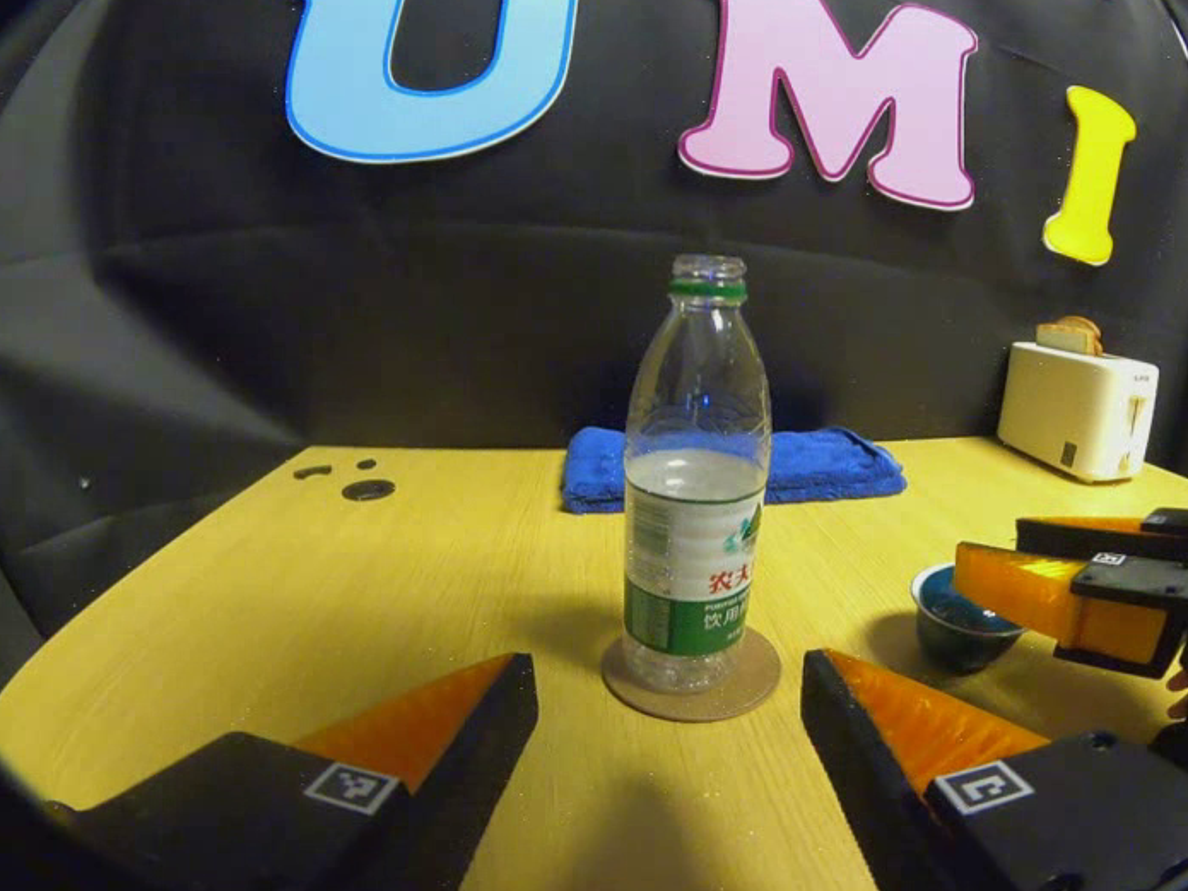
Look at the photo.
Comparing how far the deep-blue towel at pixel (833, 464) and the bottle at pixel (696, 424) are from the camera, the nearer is the bottle.
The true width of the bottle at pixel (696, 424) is 0.055 m.
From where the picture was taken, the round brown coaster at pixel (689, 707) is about 0.236 m away.
